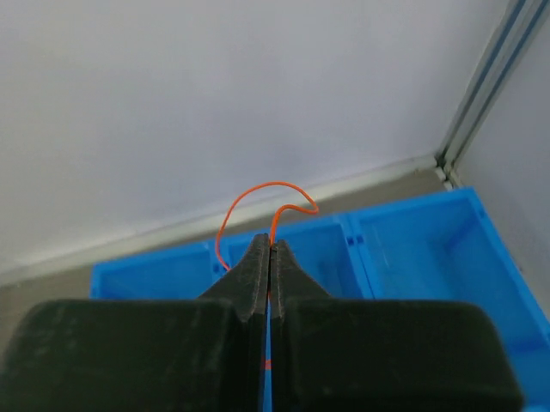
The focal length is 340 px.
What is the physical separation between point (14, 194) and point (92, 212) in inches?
3.65

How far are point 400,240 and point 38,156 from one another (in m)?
0.455

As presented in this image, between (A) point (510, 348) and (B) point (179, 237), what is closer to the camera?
(A) point (510, 348)

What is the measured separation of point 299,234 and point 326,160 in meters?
0.166

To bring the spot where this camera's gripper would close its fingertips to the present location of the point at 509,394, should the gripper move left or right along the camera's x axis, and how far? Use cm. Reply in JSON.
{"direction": "right", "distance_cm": 2.4}

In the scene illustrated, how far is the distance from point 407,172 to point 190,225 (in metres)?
0.373

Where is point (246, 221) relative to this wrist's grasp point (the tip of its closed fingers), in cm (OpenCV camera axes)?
(-4.6, 0.7, 39.7)

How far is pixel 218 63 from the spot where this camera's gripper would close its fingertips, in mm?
252

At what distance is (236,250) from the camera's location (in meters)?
0.390

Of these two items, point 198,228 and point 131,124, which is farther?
point 198,228

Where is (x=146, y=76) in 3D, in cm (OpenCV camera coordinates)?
(-12.7, -12.7, 32.8)

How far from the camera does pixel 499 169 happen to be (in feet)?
1.556

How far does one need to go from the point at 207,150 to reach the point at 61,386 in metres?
0.418

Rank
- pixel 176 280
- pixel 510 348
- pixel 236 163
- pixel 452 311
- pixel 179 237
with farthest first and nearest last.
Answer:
1. pixel 179 237
2. pixel 236 163
3. pixel 176 280
4. pixel 510 348
5. pixel 452 311

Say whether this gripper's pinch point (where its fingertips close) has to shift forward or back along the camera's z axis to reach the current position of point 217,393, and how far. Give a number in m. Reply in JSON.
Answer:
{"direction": "back", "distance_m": 0.114}

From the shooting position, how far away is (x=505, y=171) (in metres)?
0.465

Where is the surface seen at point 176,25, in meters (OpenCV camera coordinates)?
(-0.088, -0.160, 0.296)

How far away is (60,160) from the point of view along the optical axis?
1.263 feet

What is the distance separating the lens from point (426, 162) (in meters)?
0.571

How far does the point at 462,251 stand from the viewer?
415 millimetres

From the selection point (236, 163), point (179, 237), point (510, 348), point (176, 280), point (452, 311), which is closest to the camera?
point (452, 311)

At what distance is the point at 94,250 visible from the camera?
1.765ft

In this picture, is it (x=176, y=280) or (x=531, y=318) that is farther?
(x=176, y=280)

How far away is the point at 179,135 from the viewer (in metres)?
0.400

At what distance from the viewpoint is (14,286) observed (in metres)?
0.515

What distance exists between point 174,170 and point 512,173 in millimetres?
457

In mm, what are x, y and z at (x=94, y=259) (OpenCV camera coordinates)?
(-287, 85, 528)
